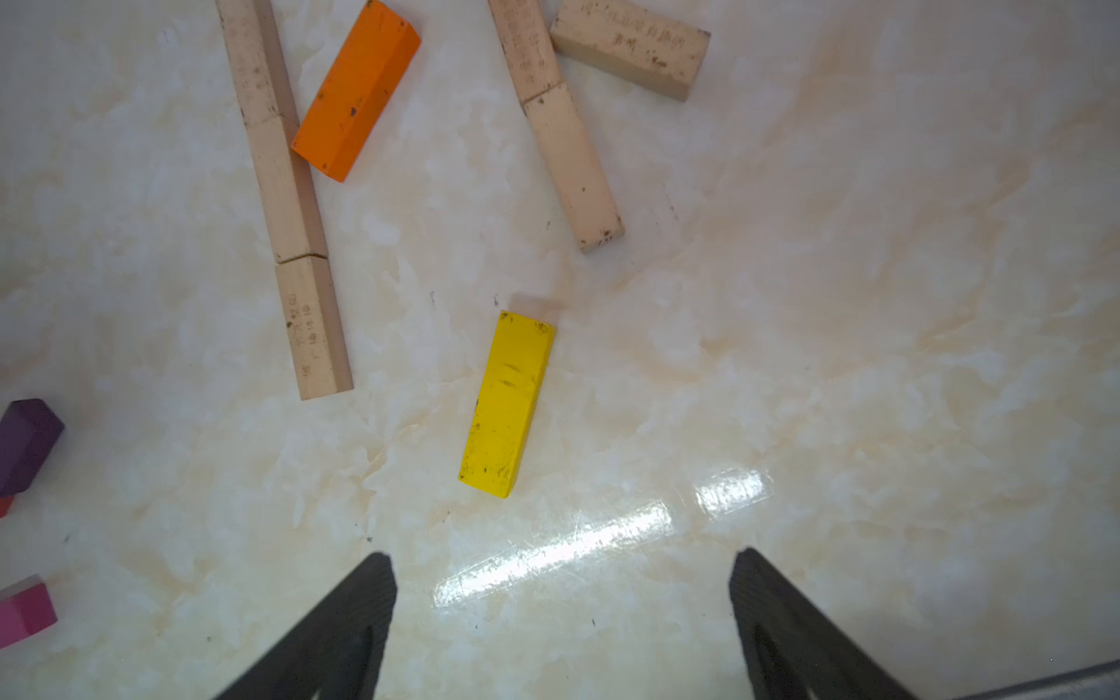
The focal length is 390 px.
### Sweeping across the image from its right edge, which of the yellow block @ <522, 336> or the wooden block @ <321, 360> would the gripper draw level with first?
The yellow block.

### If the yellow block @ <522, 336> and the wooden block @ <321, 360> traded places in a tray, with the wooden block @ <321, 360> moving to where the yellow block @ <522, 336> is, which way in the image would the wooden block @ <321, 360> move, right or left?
Right.

